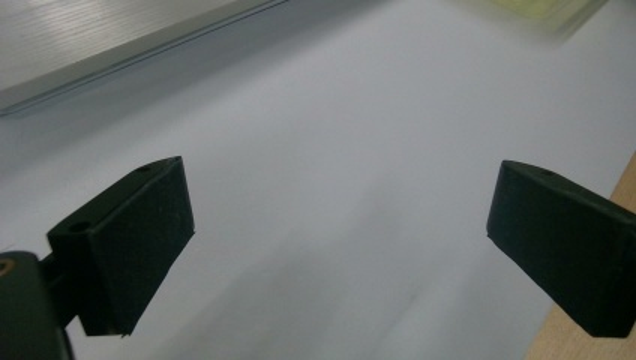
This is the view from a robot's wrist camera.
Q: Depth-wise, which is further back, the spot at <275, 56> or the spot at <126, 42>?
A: the spot at <275, 56>
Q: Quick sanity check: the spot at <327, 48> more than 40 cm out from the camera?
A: no
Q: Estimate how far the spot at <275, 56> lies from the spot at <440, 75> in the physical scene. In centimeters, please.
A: approximately 11.3 cm
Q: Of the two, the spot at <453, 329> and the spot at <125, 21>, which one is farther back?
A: the spot at <125, 21>
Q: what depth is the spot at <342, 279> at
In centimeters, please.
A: approximately 13.8 cm
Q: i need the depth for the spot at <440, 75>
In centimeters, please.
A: approximately 22.2 cm
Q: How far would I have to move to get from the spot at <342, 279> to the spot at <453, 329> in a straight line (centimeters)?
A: approximately 4.8 cm
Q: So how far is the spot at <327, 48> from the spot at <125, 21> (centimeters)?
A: approximately 13.0 cm
